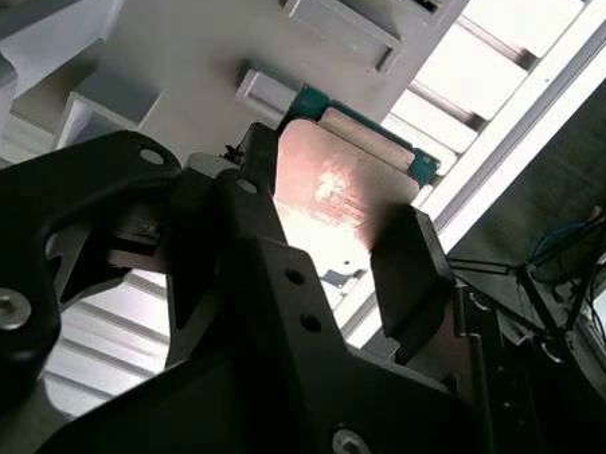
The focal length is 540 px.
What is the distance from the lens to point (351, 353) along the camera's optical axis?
7.8 centimetres

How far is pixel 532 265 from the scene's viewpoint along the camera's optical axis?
123.3 centimetres

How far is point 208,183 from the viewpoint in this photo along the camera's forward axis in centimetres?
11.5

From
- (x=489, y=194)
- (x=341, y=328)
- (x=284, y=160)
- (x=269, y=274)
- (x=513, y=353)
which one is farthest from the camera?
(x=341, y=328)

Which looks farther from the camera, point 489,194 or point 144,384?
point 489,194

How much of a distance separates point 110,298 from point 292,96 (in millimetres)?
193

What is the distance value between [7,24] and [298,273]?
129mm

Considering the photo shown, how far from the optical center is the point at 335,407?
67 mm

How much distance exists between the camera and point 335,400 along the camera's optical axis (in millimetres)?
68

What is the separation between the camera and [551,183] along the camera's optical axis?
1269mm

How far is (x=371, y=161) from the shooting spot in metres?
0.15

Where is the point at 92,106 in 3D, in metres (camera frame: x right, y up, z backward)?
(-0.095, 0.054, -0.239)

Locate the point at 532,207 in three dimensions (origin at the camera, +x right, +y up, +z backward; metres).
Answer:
(0.563, 0.048, -1.309)

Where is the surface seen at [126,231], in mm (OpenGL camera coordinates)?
(-35, -1, -105)

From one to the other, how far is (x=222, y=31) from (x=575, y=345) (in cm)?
103.8

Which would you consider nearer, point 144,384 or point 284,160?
point 144,384

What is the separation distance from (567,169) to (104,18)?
4.037 ft

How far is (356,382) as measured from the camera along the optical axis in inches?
2.87

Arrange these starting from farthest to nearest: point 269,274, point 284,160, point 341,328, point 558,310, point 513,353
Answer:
point 558,310 → point 341,328 → point 284,160 → point 513,353 → point 269,274

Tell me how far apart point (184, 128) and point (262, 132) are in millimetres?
158

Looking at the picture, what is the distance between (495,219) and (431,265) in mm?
1278

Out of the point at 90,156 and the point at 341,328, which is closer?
the point at 90,156

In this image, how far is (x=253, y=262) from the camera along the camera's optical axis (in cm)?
8.6
